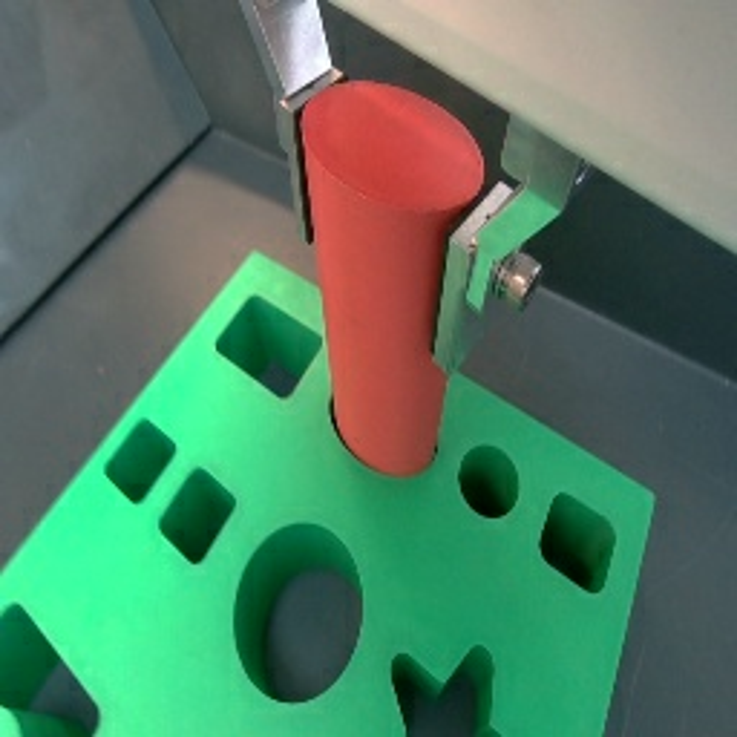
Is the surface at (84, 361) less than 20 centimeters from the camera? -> No
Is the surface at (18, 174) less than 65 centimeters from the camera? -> Yes
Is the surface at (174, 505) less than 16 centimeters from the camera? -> No
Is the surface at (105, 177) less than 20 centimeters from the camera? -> No
